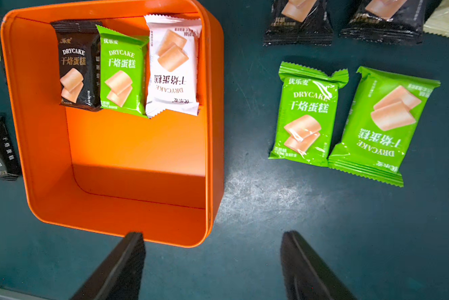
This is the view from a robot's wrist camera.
| gripper-frame vertical shift to the white cookie packet @ (174, 32) (millimeters; count down as positive) | -63 |
| forward gap from the fingertips along the gripper's axis to the orange storage box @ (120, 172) (millimeters) | 146 |
| lateral gap from the jaws to the orange storage box (millimeters; positive means left) | 102 |
| remaining fingertip advance to the white cookie packet @ (174, 32) (millimeters) | 151 |
| the green packet @ (392, 97) forward offset from the gripper tips along the gripper's axis (millimeters) | 101 |
| horizontal and vertical gripper correction for the green packet @ (392, 97) (millimeters; use signs: + is left and down) | (-138, -25) |
